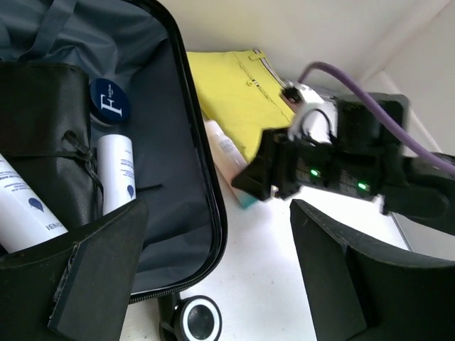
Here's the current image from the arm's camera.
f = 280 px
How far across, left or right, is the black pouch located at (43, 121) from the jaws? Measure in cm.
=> 19.7 centimetres to the left
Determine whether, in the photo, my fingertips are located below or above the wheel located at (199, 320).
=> Above
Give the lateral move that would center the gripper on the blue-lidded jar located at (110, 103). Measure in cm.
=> 15.7 centimetres to the left
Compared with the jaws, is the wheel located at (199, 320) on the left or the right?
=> Left
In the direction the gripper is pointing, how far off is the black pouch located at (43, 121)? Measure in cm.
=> 15.4 centimetres
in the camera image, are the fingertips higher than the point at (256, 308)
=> Yes
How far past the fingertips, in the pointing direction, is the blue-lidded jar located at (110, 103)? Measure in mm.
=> 234 millimetres
